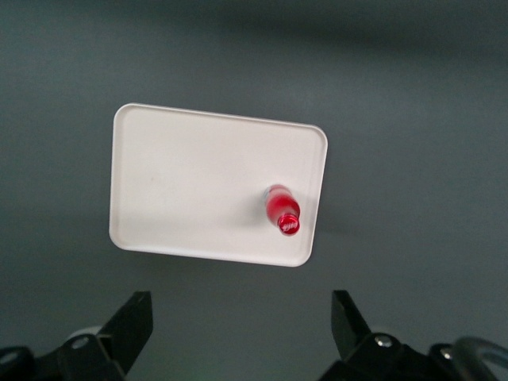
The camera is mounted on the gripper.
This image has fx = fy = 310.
(1) Please estimate the fingertips' distance from the bottle. Measure in centimeters.
Solution: 29.9 cm
